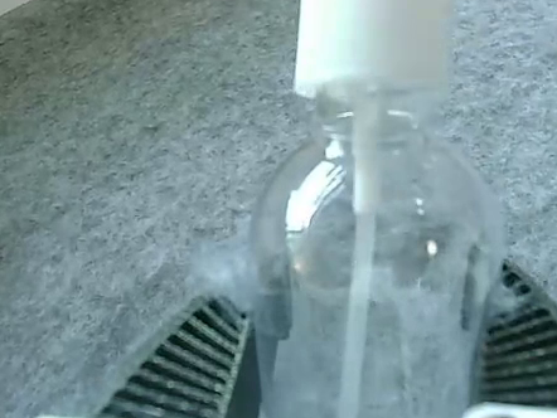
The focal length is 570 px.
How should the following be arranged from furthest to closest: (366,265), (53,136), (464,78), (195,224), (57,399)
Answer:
(53,136)
(464,78)
(195,224)
(57,399)
(366,265)

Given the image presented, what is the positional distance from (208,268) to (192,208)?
0.04 metres

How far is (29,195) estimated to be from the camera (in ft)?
0.96

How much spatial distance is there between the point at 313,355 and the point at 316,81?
0.05m

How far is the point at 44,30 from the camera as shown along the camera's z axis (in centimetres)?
39.6

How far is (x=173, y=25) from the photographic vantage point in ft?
1.21

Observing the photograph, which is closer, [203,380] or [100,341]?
[203,380]

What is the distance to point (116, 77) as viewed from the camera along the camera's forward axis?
0.35 metres

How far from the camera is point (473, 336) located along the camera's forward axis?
0.334 ft

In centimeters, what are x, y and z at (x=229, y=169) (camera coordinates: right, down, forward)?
(-2.3, -1.9, 27.6)

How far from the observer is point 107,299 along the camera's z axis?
0.24 meters

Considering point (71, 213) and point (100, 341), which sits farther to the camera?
point (71, 213)

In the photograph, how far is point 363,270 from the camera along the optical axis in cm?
9.6

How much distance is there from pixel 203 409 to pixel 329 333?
25mm

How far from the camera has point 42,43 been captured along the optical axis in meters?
0.39

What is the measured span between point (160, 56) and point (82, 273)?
15.5cm

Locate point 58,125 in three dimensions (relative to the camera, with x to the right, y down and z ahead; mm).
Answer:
(-123, -47, 327)

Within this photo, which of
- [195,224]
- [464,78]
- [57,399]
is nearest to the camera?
[57,399]

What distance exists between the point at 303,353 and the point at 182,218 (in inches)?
6.51

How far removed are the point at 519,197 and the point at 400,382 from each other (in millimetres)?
155

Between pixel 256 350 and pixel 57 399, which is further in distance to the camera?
pixel 57 399

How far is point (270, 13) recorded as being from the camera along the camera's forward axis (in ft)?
1.17

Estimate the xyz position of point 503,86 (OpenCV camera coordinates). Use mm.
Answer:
(111, -61, 274)
